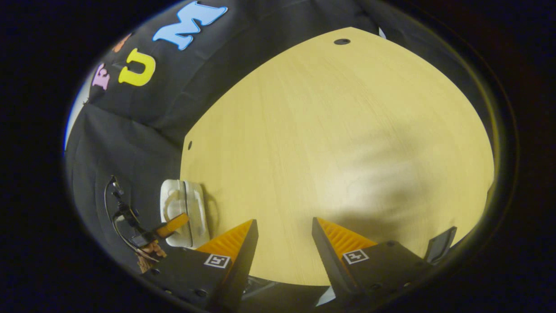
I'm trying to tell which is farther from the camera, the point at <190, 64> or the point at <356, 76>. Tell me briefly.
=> I'd go with the point at <190, 64>.
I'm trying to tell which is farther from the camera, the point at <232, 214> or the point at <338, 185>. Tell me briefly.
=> I'd go with the point at <232, 214>.
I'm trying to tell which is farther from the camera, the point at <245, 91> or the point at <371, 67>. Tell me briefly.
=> I'd go with the point at <245, 91>.
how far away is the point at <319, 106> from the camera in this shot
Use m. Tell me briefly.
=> That's 0.290 m.
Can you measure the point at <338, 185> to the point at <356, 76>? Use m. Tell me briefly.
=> I get 0.278 m.
